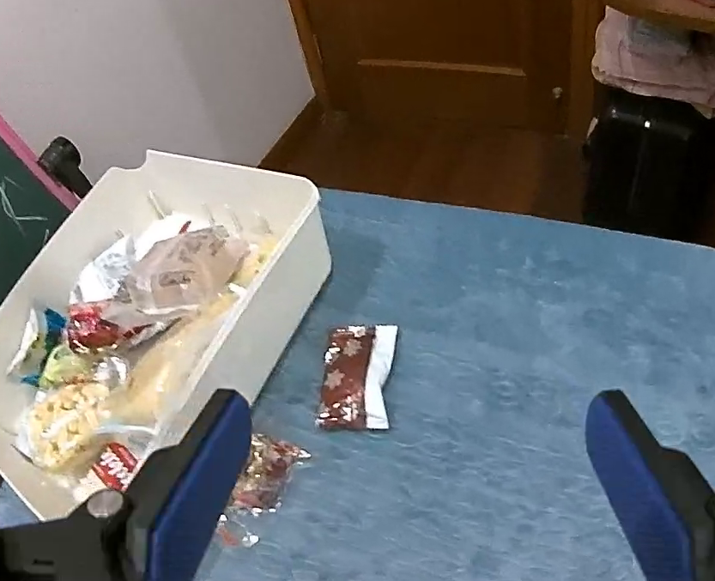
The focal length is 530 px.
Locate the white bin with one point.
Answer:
(293, 214)

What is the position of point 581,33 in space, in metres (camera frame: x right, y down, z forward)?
(0.566, -0.663, 1.146)

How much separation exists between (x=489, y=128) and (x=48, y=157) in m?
1.274

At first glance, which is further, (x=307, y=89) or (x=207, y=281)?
(x=307, y=89)

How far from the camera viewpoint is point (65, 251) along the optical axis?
449mm

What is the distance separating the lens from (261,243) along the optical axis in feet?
1.579

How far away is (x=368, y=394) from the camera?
1.180 ft

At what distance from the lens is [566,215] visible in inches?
50.22

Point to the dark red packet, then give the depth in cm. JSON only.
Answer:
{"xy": [354, 378], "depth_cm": 37.1}

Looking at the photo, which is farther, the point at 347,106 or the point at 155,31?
the point at 347,106

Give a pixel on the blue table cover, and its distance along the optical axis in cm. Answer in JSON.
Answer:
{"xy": [546, 351], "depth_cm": 35.8}

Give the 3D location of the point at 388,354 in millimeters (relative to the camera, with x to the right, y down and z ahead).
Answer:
(22, 46, 381)

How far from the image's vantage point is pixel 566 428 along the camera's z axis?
322 mm

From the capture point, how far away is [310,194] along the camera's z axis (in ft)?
1.302

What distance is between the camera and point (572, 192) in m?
1.312

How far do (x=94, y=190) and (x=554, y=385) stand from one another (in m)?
0.443

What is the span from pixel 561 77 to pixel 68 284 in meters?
1.337

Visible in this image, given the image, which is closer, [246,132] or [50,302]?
[50,302]

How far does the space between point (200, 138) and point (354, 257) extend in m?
1.008

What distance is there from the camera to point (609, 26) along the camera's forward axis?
3.045 ft
